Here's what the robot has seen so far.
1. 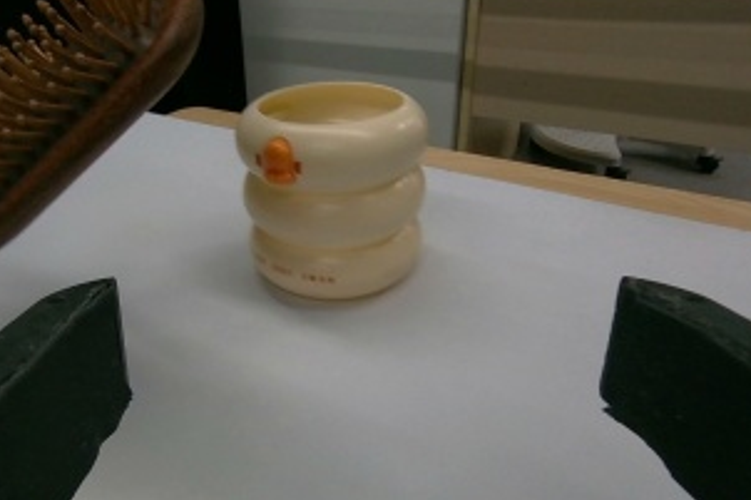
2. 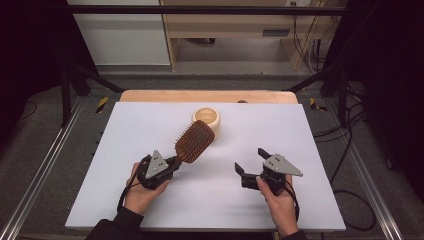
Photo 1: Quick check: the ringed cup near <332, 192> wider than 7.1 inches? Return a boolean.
false

